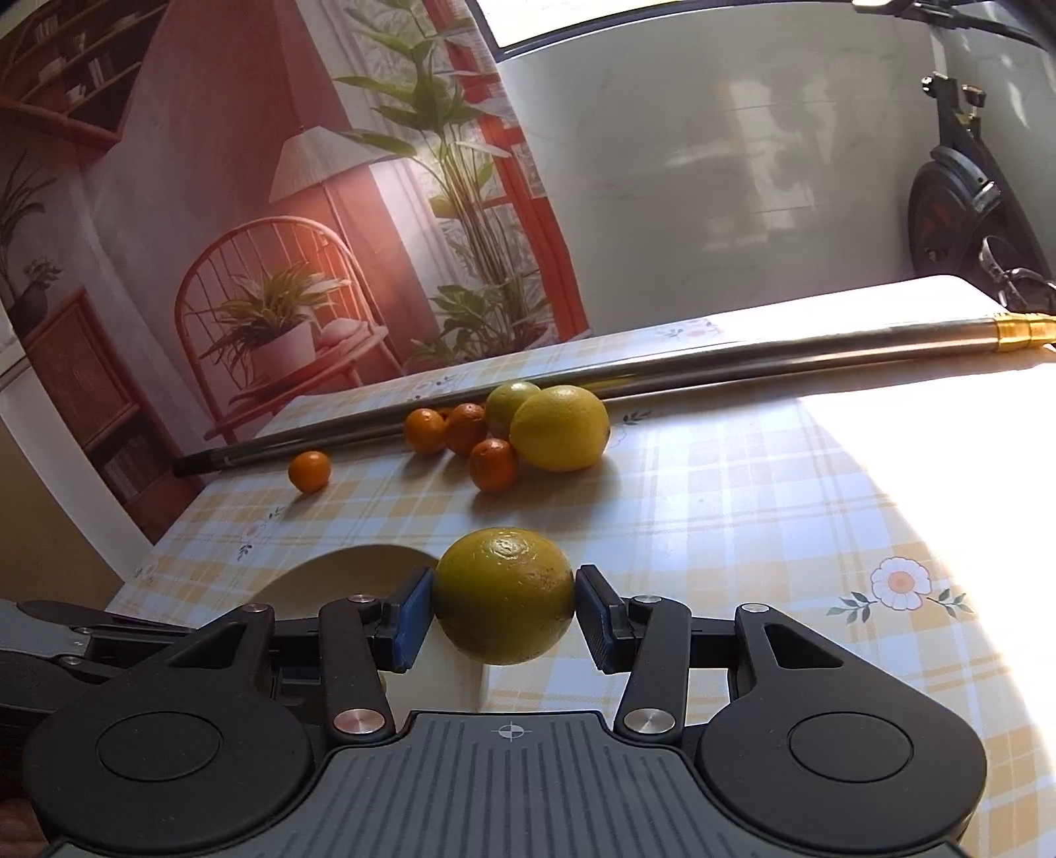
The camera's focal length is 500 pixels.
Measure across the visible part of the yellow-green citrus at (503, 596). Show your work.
Actual size ≈ 4.0 cm
Edge pixels: (503, 527), (503, 665)
Size in the image = 665 - 527 = 138 px
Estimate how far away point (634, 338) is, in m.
0.466
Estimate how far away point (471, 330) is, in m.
1.134
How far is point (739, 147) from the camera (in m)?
1.014
